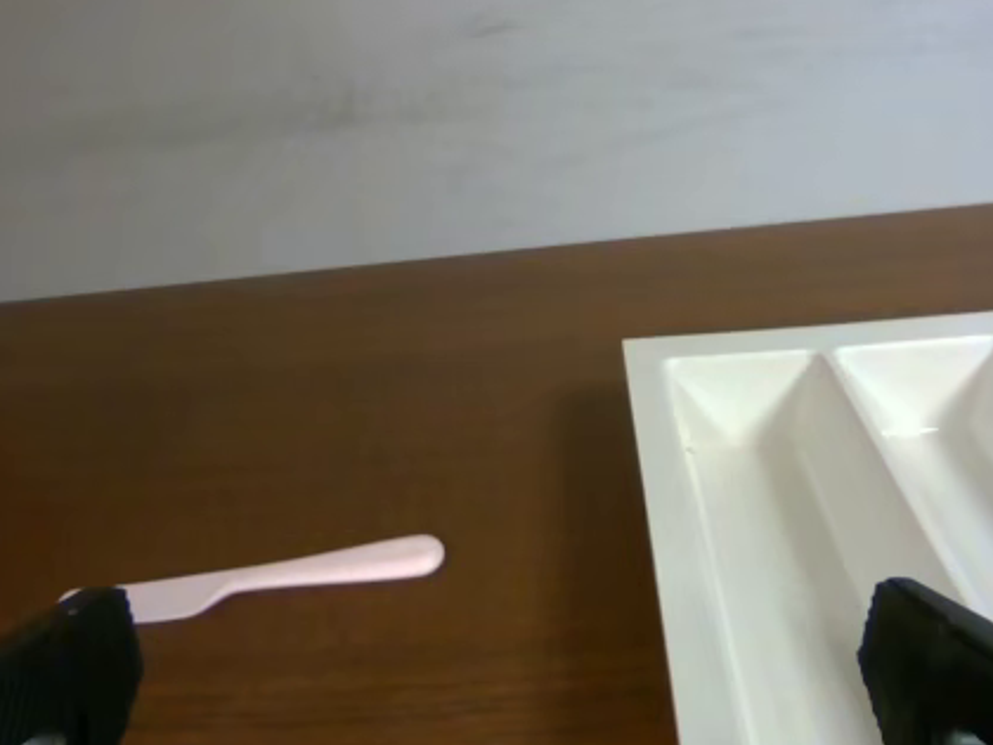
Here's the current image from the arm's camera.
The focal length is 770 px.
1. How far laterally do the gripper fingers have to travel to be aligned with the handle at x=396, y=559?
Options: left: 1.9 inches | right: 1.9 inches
left: 1.9 inches
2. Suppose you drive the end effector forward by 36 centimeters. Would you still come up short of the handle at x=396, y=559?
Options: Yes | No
No
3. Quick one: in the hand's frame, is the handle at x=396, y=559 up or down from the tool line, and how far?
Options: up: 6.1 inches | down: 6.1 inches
down: 6.1 inches
